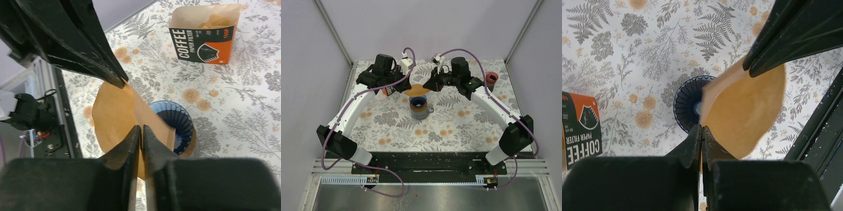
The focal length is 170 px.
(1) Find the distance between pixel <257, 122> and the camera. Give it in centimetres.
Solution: 36.7cm.
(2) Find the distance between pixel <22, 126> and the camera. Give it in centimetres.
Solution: 44.3cm.
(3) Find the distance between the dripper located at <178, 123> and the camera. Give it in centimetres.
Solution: 30.1cm.
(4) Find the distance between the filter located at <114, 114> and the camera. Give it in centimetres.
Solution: 18.0cm.
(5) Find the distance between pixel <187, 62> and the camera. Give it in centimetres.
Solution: 47.5cm.
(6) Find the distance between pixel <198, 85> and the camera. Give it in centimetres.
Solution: 44.0cm.
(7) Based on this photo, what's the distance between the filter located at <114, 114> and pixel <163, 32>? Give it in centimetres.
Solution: 44.7cm.
